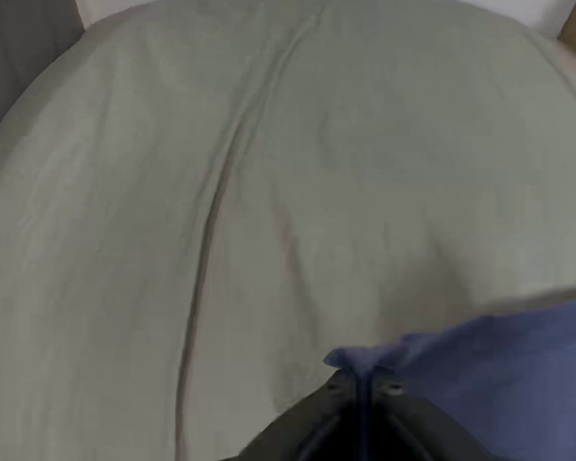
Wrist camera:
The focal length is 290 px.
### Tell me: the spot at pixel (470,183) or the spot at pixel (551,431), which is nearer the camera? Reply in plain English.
The spot at pixel (551,431) is closer.

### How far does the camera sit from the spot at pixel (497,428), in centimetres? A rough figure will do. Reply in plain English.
That's 11 cm.

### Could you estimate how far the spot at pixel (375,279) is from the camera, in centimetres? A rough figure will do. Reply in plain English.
I'd say 16 cm.

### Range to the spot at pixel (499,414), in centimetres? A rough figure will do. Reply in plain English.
Approximately 11 cm.

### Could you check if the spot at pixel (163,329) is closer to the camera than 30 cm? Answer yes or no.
Yes.

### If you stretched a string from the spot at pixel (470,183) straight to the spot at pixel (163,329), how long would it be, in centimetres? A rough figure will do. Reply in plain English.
Roughly 24 cm in a straight line.

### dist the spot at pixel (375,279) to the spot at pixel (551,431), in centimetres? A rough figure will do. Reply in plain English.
About 16 cm.

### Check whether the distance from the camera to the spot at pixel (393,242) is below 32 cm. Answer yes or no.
Yes.

